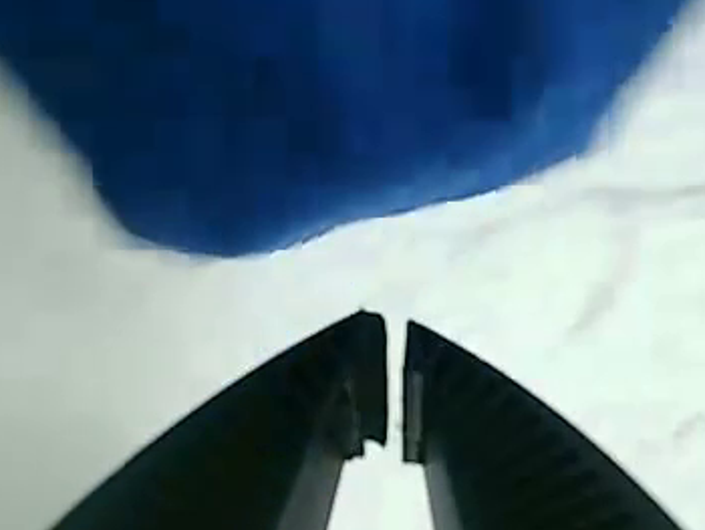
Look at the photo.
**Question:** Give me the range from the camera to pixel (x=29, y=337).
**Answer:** 203 mm

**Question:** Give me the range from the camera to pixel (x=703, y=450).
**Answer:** 195 mm

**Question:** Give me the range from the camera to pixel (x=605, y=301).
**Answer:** 177 mm

